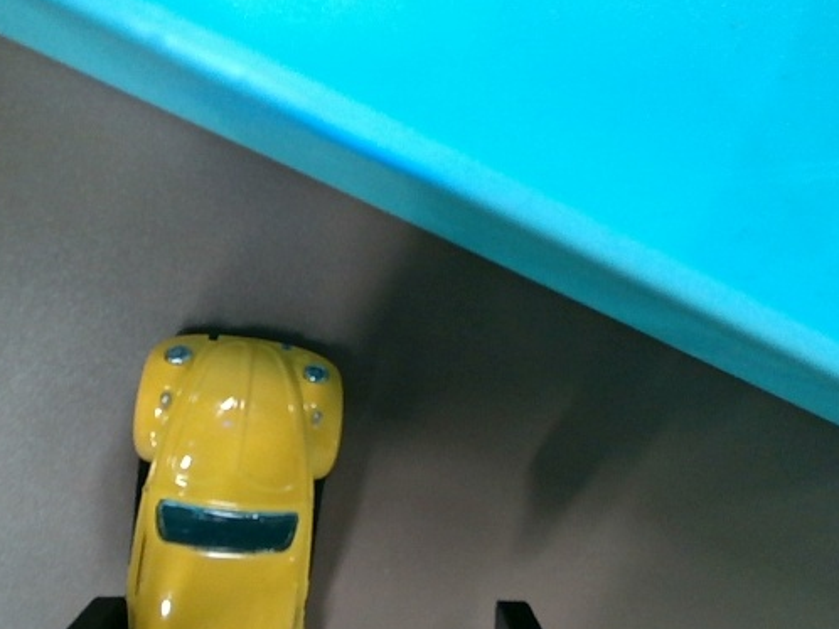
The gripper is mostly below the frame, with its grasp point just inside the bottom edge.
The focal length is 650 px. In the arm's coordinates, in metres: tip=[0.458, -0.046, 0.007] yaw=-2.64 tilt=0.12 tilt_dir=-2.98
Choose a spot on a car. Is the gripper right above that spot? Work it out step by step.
Car: pixel (229, 538)
Spot straight below the gripper: (314, 587)
Gap right in the image ~ -0.019 m
Gap up in the image ~ 0.029 m
Image right, in the arm's axes = (cos(yaw), sin(yaw)) = (cos(-2.64), sin(-2.64)) = (-0.877, -0.481)
Image up, in the arm's axes = (-sin(yaw), cos(yaw)) = (0.481, -0.877)
Move = gap right * image right + gap up * image up = -0.019 * (-0.877, -0.481) + 0.029 * (0.481, -0.877) = (0.031, -0.016) m
Goal = tip + move = (0.458, -0.046) + (0.031, -0.016) = (0.489, -0.062) m
Length of the move = sqrt(0.031**2 + (-0.016)**2) = 0.035 m
Lined up (within 0.02 m)? 0.035 >= 0.02, so no
